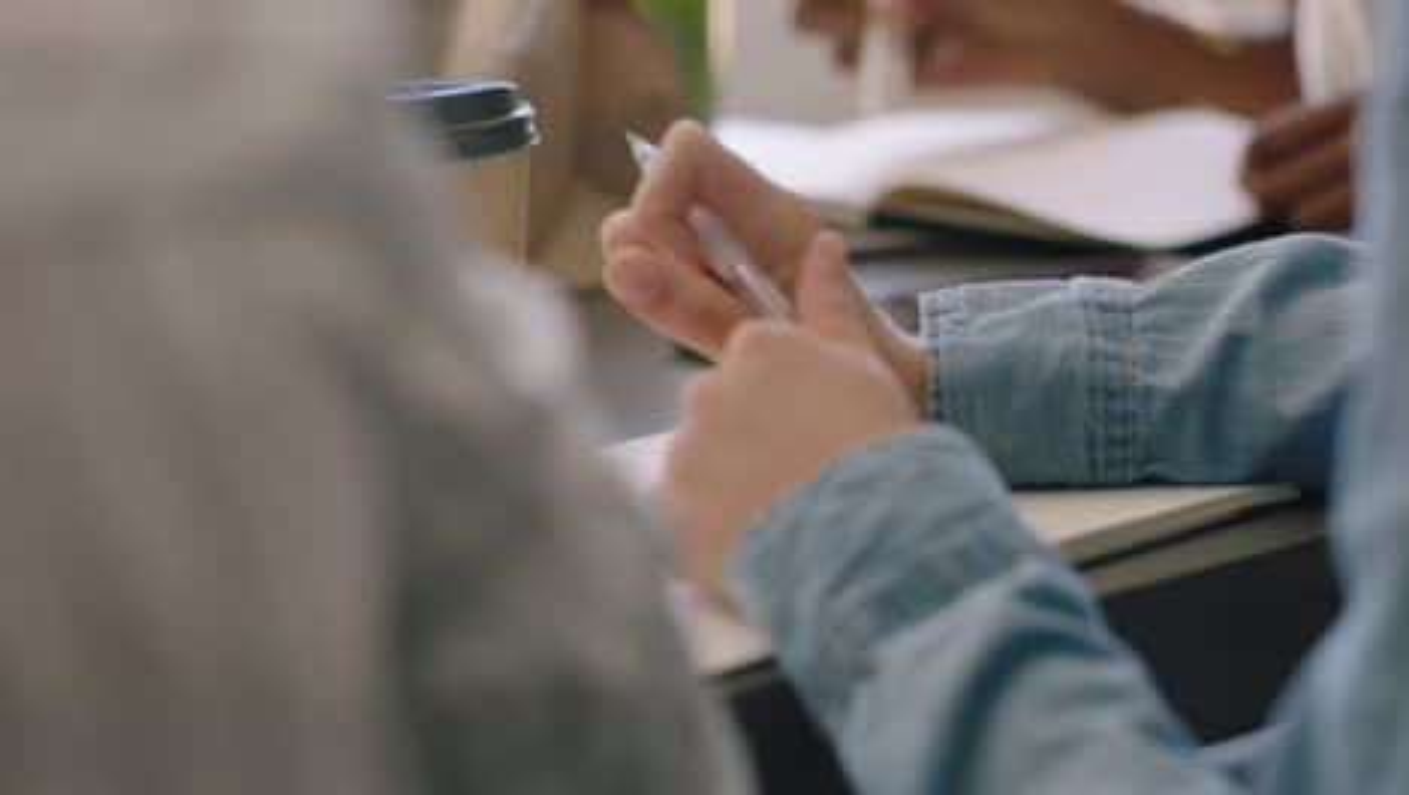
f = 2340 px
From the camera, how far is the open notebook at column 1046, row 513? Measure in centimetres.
98.2 cm.

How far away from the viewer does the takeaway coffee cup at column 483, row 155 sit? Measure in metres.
1.029 m.

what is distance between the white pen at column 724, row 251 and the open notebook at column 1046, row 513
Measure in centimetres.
19.5 cm.

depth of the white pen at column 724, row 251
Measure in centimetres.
106.5 cm.

